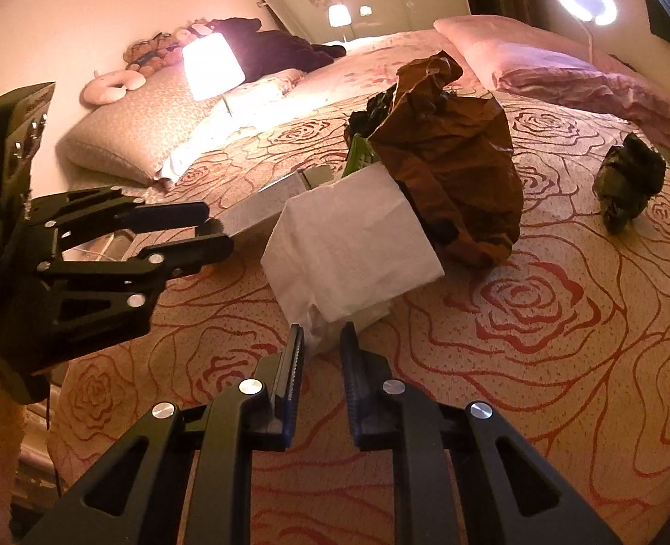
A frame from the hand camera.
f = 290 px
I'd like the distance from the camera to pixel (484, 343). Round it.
11 cm
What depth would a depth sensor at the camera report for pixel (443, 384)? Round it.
10 cm
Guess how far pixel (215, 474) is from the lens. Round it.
5 cm
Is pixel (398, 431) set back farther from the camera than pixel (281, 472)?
nope
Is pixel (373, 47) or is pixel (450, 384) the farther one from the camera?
pixel (373, 47)
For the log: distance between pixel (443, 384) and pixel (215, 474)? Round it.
9 cm
